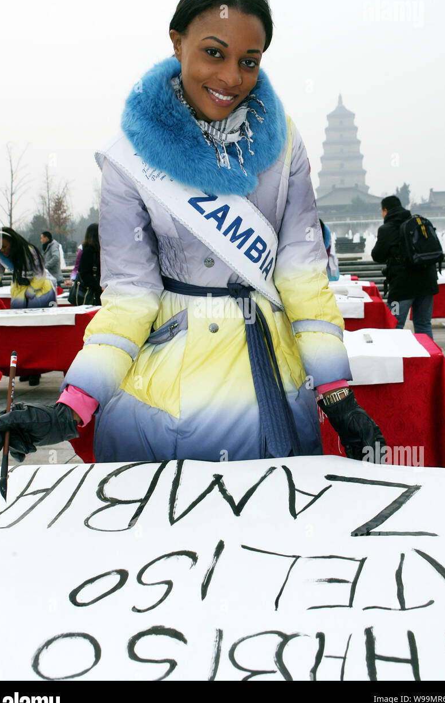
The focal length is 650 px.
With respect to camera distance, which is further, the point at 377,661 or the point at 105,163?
the point at 105,163

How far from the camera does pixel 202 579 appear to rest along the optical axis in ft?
3.62

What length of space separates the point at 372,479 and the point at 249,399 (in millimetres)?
315

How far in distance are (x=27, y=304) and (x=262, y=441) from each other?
5.96 meters

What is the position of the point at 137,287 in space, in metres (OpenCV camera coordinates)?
(-0.19, -0.14, 1.44)

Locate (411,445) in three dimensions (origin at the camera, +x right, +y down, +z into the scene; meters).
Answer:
(0.79, 0.39, 2.71)

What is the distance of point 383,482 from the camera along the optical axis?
1.38 meters

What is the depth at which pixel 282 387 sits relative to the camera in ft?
4.93

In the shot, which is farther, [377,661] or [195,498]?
[195,498]

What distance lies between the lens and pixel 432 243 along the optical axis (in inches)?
240

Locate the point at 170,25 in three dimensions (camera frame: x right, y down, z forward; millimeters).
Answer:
(-116, -731, 1442)

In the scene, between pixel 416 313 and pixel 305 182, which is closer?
pixel 305 182

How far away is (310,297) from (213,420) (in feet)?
1.16

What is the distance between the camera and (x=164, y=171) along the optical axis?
1.43m

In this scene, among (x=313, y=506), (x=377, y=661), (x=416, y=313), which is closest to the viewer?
(x=377, y=661)

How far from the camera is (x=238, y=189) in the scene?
1444 mm

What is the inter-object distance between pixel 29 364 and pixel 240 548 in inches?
199

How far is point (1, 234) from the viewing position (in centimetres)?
662

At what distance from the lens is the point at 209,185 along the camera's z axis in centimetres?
144

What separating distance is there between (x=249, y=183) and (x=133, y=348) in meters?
0.45

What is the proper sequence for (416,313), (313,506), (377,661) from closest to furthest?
(377,661)
(313,506)
(416,313)

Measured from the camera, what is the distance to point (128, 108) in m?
1.47

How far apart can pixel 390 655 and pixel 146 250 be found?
946mm
